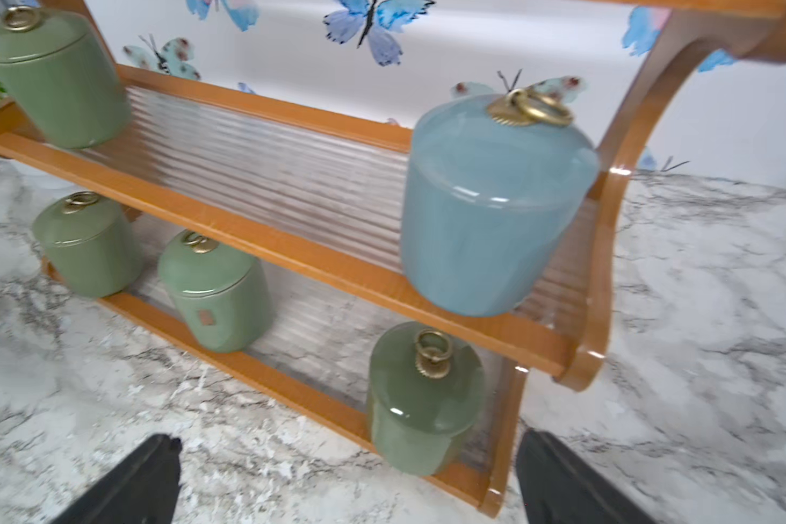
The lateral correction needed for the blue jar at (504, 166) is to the right.
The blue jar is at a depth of 5.4 inches.
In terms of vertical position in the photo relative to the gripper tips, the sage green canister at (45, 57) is further up.
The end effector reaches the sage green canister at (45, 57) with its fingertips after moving 8.4 inches to the left, 3.5 inches up and 8.5 inches forward.
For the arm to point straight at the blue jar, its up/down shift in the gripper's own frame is 2.1 inches up.
